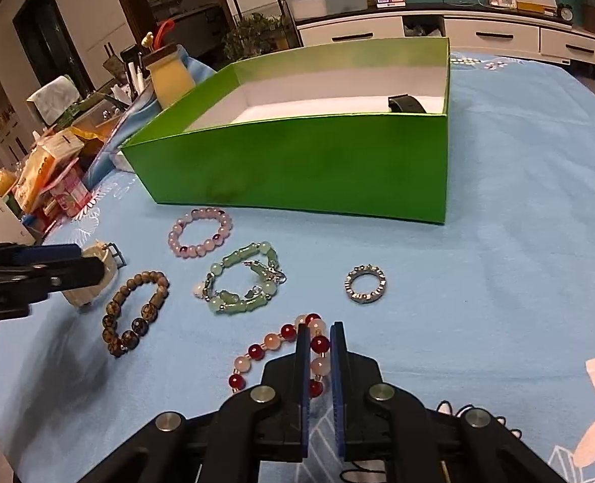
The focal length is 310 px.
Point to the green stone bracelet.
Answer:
(243, 283)

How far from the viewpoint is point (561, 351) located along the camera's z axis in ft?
0.334

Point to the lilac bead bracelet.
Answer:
(200, 232)

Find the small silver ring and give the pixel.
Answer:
(366, 283)

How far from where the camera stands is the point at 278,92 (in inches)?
14.66

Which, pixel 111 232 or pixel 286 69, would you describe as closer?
pixel 111 232

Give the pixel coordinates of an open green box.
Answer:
(306, 161)

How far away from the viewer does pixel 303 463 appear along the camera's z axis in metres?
0.110

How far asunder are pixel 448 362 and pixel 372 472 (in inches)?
2.39

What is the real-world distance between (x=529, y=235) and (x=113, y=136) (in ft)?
1.772

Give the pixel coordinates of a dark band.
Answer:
(407,103)

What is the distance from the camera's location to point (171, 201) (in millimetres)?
284

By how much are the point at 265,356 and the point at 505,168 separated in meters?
0.214

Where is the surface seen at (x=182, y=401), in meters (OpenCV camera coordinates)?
(-0.065, 0.087, 0.146)

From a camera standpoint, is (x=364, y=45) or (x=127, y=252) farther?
(x=364, y=45)

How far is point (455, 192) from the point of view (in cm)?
19.2

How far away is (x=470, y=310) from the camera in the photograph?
5.32 inches

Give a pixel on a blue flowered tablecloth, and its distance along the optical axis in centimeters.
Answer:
(553, 207), 15.7 centimeters

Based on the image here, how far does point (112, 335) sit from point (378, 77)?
1.159ft

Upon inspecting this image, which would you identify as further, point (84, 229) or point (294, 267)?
point (84, 229)

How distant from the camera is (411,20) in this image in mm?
1381

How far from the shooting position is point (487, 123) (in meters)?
0.240

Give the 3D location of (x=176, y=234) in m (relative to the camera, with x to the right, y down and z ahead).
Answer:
(-0.102, -0.006, 0.248)
